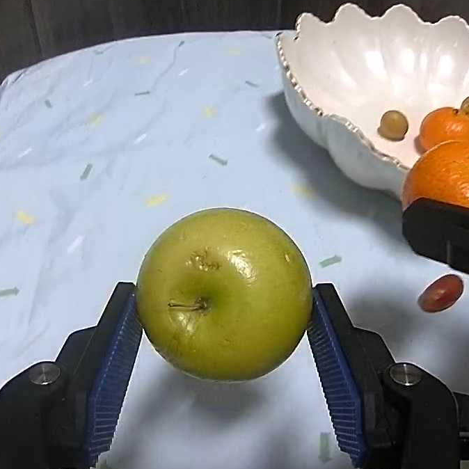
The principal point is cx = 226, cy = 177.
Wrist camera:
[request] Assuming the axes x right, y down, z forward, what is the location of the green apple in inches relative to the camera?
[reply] 0.0, 0.9, 3.9
